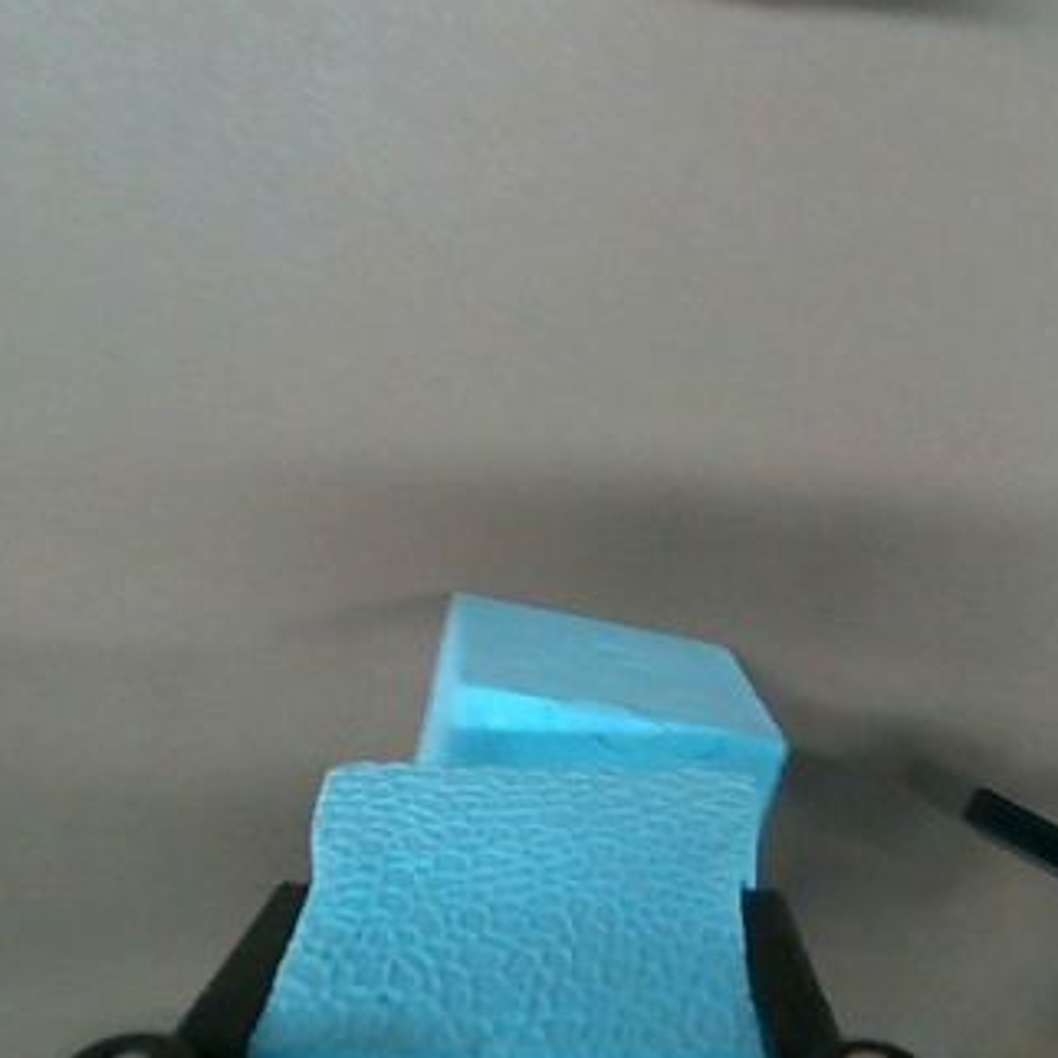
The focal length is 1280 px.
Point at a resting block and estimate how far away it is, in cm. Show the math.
Location: (507, 1036)
Edge pixels: (267, 1007), (750, 1007)
Size in pixels = 750 - 267 = 483 px
Real size: about 4.8 cm
Distance from the camera = focal length * real size / size in pixels = 1280 * 4.8 / 483 = 12.7 cm
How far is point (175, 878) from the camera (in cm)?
28.2
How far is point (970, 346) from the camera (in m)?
0.279
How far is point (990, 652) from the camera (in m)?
0.293
